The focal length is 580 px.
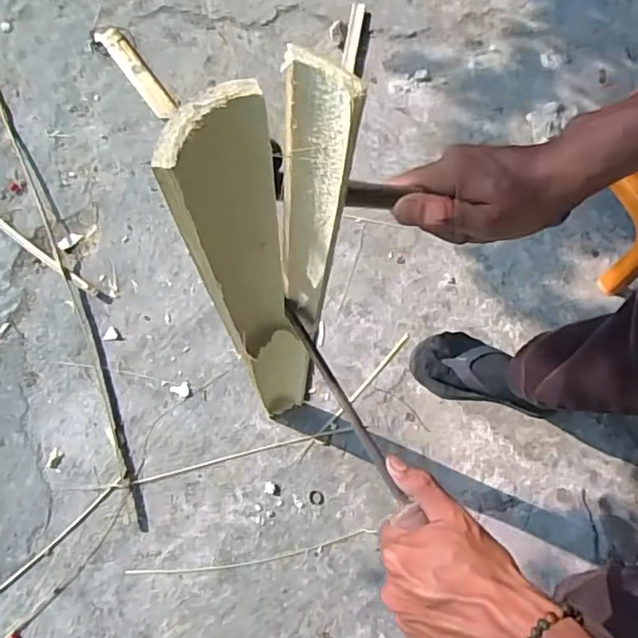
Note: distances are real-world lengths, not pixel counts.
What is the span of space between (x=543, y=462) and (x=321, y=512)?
0.427 meters

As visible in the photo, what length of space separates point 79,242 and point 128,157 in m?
0.208

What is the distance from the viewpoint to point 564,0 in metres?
1.418

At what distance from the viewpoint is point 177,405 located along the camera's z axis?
1076 mm

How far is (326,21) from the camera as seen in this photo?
1345mm

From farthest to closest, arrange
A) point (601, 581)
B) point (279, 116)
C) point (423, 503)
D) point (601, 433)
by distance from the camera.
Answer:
1. point (279, 116)
2. point (601, 433)
3. point (601, 581)
4. point (423, 503)

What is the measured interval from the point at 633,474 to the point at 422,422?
0.406 meters

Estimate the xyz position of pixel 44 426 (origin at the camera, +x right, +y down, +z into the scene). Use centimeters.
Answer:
(-49.8, 19.5, 105.4)

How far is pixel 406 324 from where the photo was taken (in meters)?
1.149

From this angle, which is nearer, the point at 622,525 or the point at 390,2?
the point at 622,525

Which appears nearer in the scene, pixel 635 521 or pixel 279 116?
pixel 635 521

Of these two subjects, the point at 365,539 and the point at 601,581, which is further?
the point at 365,539

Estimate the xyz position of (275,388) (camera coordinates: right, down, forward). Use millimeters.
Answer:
(-75, 122, 1017)

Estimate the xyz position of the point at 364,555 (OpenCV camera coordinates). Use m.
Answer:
(0.080, 0.416, 1.029)

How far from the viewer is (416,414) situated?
43.71 inches

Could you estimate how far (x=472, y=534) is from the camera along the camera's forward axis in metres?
0.395

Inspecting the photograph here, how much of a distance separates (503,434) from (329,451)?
1.102ft

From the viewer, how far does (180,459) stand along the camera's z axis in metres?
1.055

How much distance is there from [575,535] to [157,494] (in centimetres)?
75.0

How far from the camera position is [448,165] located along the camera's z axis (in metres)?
0.403

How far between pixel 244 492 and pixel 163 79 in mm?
892

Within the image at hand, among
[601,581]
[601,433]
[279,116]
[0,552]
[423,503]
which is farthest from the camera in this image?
[279,116]

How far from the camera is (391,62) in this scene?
133.8cm
